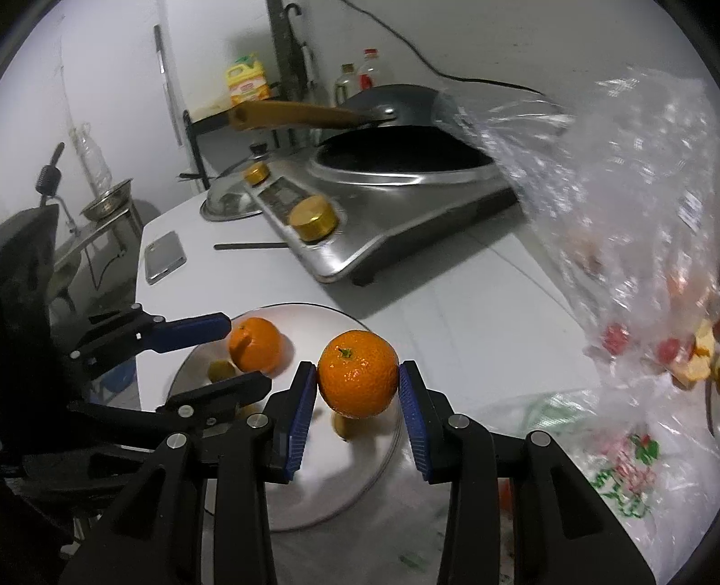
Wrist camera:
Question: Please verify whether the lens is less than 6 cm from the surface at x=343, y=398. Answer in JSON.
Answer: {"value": false}

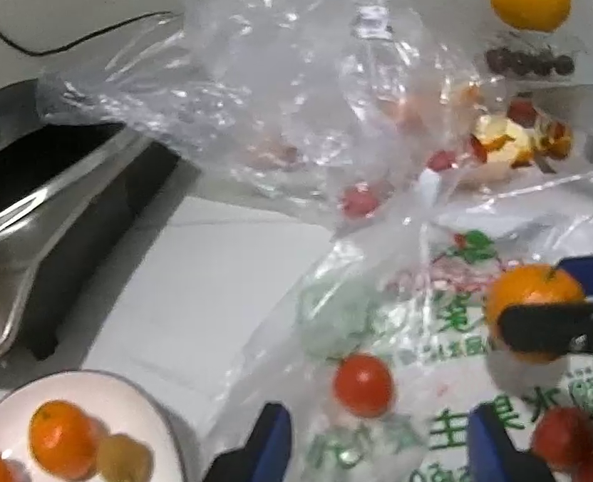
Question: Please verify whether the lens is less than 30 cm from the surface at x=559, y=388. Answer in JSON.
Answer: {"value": true}

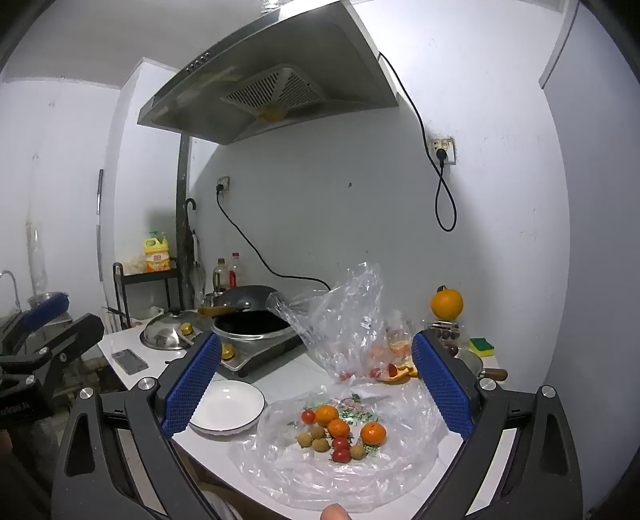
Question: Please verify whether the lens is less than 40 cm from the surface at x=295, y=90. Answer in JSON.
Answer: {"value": false}

